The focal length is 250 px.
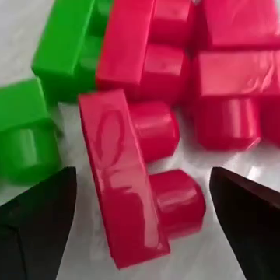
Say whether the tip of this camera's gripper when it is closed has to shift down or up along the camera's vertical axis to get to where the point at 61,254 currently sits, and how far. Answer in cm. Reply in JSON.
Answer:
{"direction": "down", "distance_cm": 2.1}

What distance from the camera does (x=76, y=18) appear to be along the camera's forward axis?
11.1 centimetres

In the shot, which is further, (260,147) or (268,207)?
(260,147)

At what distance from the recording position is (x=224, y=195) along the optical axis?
9.7 centimetres

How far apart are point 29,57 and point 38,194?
0.097m

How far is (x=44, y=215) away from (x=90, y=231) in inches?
1.86

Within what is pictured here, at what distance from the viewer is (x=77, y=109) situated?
13.1 cm

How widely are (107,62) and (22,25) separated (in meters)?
0.082

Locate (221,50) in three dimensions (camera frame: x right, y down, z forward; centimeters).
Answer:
(3.4, -3.8, 11.0)

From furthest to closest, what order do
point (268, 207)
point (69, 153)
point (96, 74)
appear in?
point (69, 153) > point (96, 74) > point (268, 207)

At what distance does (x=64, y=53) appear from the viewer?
10.5cm

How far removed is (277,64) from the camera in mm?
107

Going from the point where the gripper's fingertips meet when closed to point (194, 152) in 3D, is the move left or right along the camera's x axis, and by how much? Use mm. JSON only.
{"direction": "right", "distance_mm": 25}

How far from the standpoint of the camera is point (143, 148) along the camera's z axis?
9.9 cm

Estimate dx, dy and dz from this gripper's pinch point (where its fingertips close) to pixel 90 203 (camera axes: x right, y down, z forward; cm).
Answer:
(-2.5, 1.1, 0.7)

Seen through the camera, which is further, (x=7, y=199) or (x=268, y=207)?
(x=7, y=199)

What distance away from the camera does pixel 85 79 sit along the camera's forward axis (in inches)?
4.28

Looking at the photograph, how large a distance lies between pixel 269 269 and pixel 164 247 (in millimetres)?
30

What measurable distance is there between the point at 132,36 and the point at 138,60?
0.012 meters

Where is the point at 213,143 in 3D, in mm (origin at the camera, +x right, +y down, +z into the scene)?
(30, 1, 109)

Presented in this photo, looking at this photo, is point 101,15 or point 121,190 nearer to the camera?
point 121,190

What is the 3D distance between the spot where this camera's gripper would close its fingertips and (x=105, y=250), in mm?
34

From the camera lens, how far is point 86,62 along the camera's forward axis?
10.6cm

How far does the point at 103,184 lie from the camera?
0.282 ft

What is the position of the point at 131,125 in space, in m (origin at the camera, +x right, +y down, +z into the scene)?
(-0.003, -0.005, 0.093)

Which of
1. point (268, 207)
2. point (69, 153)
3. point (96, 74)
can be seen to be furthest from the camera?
point (69, 153)

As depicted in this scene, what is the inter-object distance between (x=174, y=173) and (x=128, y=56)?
5.1 centimetres
